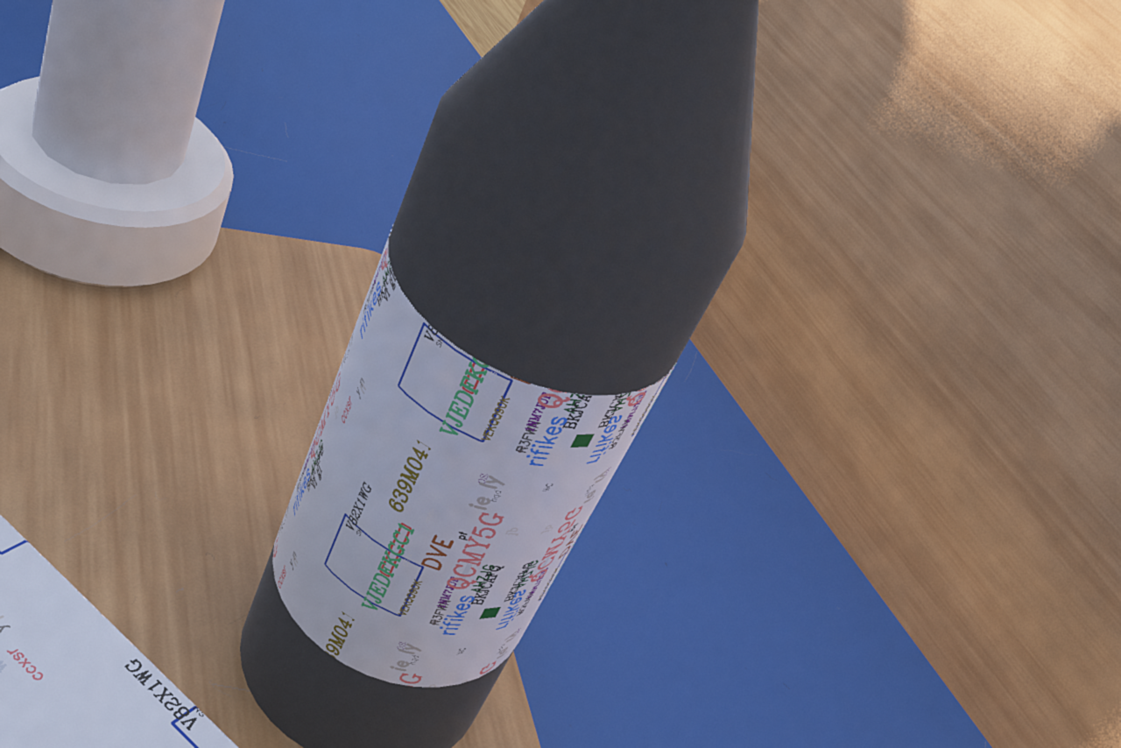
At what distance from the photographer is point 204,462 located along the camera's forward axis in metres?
0.462

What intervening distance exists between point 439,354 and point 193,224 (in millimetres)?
229

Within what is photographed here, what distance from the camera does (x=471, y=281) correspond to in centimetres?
29.9

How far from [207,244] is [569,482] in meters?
0.249

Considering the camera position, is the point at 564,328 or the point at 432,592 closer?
the point at 564,328

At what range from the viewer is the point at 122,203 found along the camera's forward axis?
1.609 feet

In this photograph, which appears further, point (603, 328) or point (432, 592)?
point (432, 592)

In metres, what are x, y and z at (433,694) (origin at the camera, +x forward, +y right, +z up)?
(0.379, -0.035, -0.087)

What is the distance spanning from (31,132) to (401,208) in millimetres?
241

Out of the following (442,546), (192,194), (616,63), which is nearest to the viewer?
(616,63)

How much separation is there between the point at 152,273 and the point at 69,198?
0.138 ft

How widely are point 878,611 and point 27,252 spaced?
0.343 metres

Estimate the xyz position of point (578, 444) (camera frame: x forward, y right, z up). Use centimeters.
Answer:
(32.4, 0.4, -1.6)

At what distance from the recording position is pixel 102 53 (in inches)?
18.29

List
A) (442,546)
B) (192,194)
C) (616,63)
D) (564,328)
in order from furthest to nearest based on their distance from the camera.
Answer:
(192,194), (442,546), (564,328), (616,63)

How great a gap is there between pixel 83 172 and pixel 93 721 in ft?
0.801

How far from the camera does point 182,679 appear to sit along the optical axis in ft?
1.302

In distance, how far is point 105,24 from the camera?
1.503ft

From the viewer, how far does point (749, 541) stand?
54.1 centimetres

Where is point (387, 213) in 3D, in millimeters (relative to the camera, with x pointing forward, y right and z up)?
(617, -77, 71)

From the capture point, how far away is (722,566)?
0.525 metres

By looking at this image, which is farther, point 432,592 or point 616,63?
point 432,592

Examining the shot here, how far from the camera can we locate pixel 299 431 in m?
0.490
